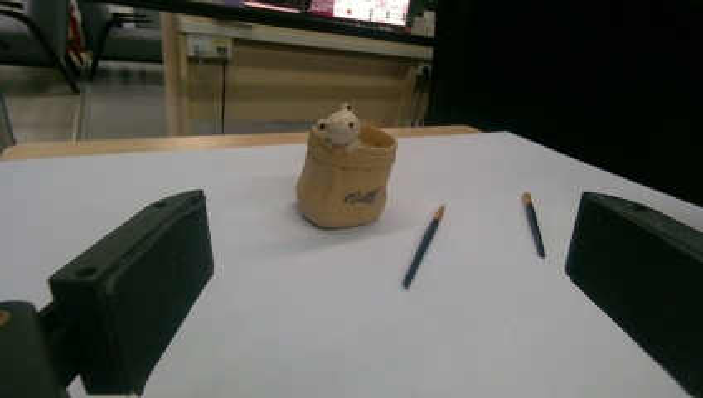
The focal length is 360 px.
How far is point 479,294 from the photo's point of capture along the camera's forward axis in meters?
0.271

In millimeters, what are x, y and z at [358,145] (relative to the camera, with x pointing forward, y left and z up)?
(287, -7, 42)

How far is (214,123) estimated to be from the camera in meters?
1.596

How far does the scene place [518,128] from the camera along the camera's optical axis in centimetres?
128.1

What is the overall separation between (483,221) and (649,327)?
1.043 ft

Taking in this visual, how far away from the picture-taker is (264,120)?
67.24 inches

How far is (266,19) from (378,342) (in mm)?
1158

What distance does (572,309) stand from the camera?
27.2 centimetres

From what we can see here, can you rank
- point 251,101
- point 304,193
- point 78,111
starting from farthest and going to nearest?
point 78,111 > point 251,101 > point 304,193

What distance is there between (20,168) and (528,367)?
1.460 ft

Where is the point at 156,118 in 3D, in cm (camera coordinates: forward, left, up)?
(252.9, 136.7, 56.3)

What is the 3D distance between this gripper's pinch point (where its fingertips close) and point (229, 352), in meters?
0.135

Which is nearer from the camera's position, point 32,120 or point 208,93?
point 208,93

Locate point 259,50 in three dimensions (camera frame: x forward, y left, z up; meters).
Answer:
(1.535, 0.387, 0.633)

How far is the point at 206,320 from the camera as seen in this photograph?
8.23 inches

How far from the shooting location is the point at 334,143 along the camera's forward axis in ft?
0.910

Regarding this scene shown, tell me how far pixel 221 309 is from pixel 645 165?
3.642ft

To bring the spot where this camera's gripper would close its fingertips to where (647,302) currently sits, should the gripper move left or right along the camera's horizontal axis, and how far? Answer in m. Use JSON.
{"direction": "right", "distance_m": 0.048}

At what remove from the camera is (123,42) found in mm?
3115

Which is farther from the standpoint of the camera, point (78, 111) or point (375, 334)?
point (78, 111)

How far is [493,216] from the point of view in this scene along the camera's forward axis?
0.392 metres

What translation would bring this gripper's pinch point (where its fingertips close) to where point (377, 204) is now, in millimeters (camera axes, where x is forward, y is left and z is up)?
(212, -14, 1)

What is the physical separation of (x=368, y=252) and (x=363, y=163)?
73 mm

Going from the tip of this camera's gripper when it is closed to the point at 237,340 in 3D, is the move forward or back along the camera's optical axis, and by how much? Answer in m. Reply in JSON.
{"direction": "forward", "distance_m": 0.088}

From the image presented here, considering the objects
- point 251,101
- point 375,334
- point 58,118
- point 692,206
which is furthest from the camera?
point 58,118

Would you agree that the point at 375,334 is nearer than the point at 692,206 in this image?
Yes

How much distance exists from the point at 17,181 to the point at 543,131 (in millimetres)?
1298
